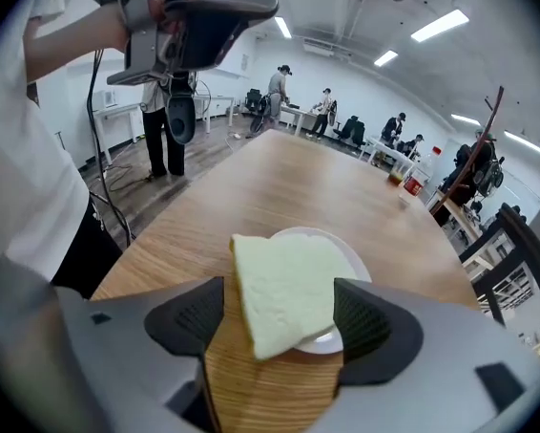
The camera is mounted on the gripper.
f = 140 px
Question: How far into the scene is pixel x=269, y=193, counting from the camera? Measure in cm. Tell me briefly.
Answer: 29.1 cm, roughly.

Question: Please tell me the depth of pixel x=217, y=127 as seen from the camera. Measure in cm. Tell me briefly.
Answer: Roughly 328.7 cm.

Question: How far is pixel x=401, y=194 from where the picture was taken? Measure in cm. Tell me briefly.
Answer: 48.4 cm or so.

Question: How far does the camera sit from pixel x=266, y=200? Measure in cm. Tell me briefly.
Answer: Roughly 27.4 cm from the viewpoint.

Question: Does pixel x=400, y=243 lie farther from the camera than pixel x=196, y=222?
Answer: Yes.

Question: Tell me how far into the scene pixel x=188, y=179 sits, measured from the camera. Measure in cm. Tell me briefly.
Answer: About 164.9 cm.

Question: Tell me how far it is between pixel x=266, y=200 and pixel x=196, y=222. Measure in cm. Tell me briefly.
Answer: About 13.2 cm.

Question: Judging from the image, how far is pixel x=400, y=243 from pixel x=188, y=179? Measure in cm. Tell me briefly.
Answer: My estimate is 199.1 cm.

